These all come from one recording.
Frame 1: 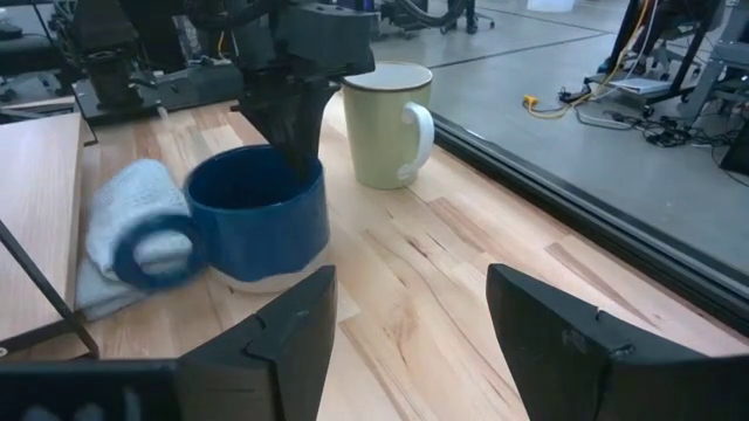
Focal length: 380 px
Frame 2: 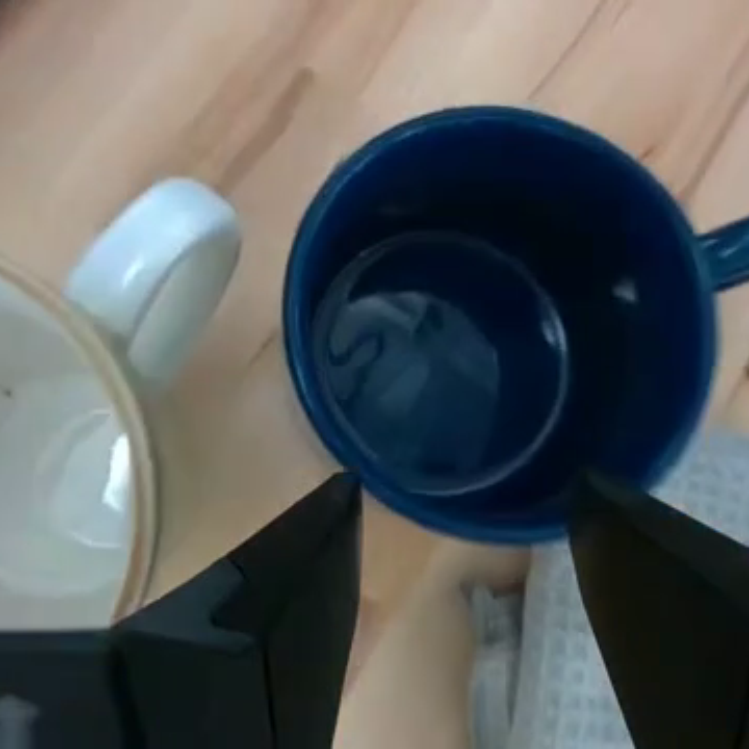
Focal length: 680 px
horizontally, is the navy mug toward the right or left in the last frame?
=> Right.
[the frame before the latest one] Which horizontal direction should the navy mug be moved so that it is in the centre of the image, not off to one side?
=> Right.
